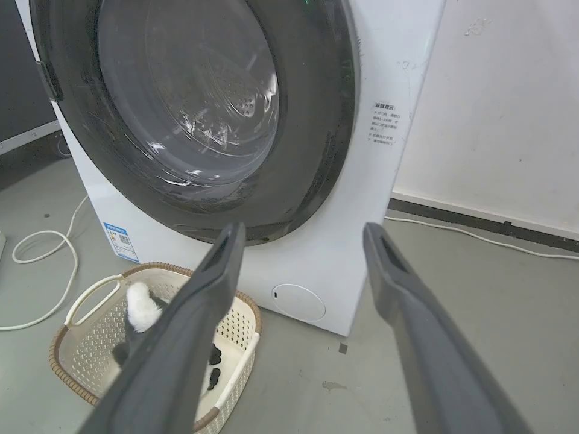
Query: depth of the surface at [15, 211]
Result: 95.8 cm
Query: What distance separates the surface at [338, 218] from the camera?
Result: 43.5 cm
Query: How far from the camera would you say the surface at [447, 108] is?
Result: 77.2 cm
